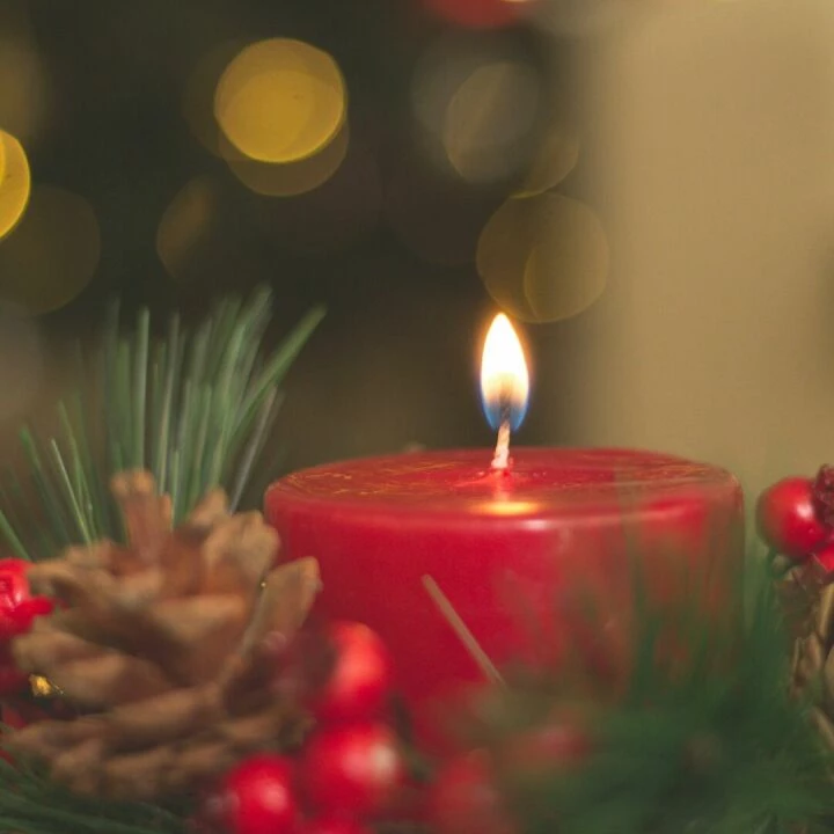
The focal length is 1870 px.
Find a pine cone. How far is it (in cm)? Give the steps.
Position in the image: (163, 648)
Edges: (85, 794), (242, 513)
Size in the image = sqrt((242 - 85)^2 + (794 - 513)^2) = 322 px
Real size ≈ 4.1 cm
Depth = focal length * real size / size in the image = 1870 * 4.1 / 322 = 23.8 cm
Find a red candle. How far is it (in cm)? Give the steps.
Position in the image: (498, 539)
Edges: (290, 556), (738, 511)
Size in the image = sqrt((738 - 290)^2 + (556 - 511)^2) = 450 px
Real size ≈ 6.3 cm
Depth = focal length * real size / size in the image = 1870 * 6.3 / 450 = 26.2 cm
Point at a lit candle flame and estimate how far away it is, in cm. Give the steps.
Position in the image: (504, 385)
Edges: (502, 313), (505, 468)
Size in the image = sqrt((505 - 502)^2 + (468 - 313)^2) = 155 px
Real size ≈ 2.6 cm
Depth = focal length * real size / size in the image = 1870 * 2.6 / 155 = 31.4 cm
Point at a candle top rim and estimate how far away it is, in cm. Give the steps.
Position in the image: (496, 489)
Edges: (266, 492), (732, 478)
Size in the image = sqrt((732 - 266)^2 + (492 - 478)^2) = 466 px
Real size ≈ 7.0 cm
Depth = focal length * real size / size in the image = 1870 * 7.0 / 466 = 28.1 cm
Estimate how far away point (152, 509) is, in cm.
25.0
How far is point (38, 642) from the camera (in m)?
0.236
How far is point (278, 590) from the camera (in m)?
0.242
